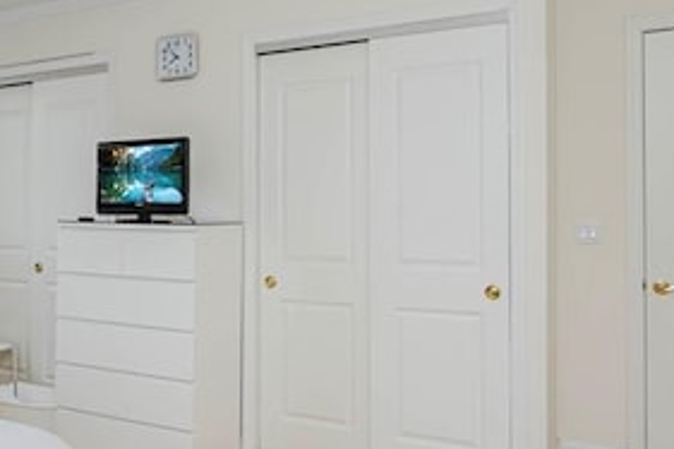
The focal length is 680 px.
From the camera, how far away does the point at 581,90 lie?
3687 millimetres

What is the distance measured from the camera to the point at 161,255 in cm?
314

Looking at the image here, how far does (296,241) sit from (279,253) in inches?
4.4

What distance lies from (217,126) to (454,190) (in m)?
1.26

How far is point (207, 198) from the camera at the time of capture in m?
3.61

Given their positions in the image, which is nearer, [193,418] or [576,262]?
[193,418]

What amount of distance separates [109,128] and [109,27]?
589 millimetres

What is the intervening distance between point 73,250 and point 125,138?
76cm

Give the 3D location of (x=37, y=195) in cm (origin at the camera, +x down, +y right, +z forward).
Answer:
(-18, -193, 409)

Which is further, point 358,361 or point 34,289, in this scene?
point 34,289

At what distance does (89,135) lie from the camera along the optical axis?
3935 millimetres

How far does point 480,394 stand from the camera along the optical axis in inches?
126

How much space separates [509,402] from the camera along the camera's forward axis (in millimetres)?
3135

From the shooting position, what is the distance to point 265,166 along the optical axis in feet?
11.6

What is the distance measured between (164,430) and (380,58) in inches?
79.8

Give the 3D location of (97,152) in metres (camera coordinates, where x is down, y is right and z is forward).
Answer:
(-0.41, -1.36, 3.66)

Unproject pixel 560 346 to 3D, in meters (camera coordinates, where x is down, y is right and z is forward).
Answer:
(0.61, 1.07, 3.71)

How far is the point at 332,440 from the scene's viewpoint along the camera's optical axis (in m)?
3.47

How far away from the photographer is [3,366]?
428cm

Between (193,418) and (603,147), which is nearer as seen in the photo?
(193,418)

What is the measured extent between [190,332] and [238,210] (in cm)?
75
